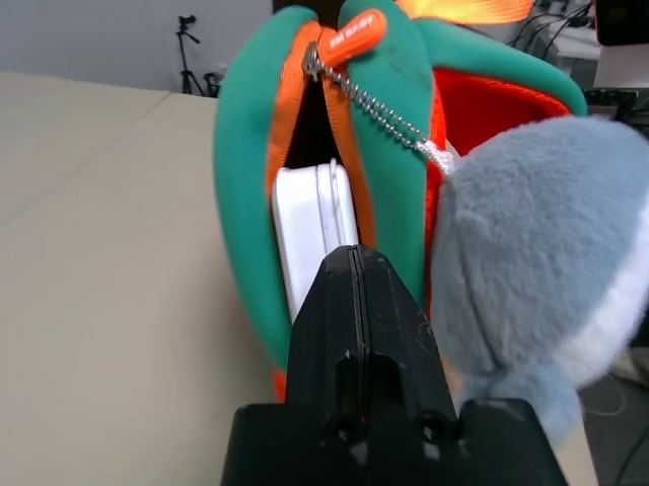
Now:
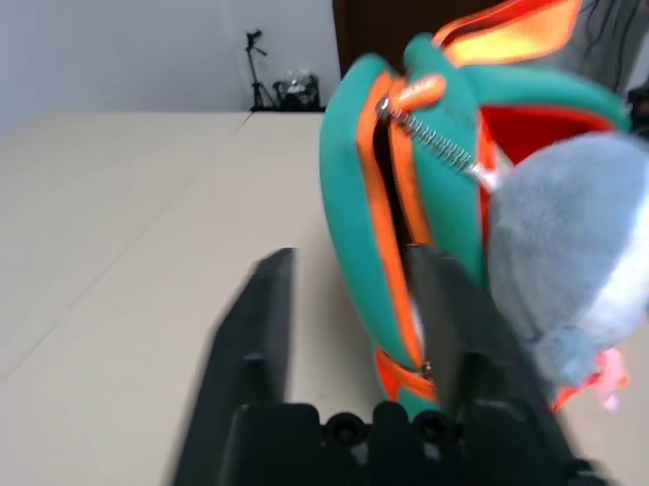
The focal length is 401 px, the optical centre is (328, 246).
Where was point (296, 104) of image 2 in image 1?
hidden
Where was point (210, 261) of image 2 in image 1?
[98, 250]
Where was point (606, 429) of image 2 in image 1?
hidden
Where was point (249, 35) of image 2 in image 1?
[182, 19]
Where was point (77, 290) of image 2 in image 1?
out of view
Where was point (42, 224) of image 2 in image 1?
out of view
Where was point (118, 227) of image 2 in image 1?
out of view
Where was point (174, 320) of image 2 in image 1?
[39, 319]
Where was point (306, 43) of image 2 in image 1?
[243, 37]
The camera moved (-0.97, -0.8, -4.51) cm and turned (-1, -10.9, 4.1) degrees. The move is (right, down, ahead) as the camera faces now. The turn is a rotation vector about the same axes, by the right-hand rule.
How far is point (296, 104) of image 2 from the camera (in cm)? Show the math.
Match in image 1: hidden, so can't triangulate
Depth by eye ≈ 245.9 cm
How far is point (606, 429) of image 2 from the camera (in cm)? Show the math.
Match in image 1: hidden, so can't triangulate
Depth by eye ≈ 29.4 cm
